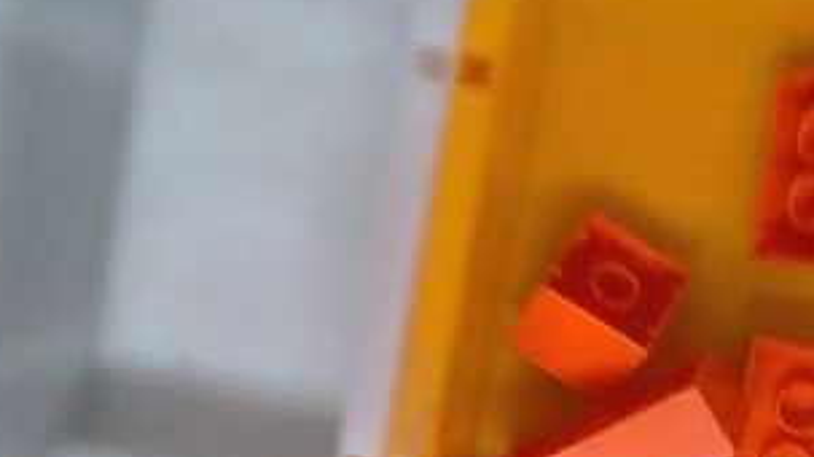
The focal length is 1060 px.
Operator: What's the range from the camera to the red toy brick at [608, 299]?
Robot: 27.1 centimetres.
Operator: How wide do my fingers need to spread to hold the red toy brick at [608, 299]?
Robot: 3.1 centimetres.
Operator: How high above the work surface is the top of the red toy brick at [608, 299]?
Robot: 3.3 centimetres.
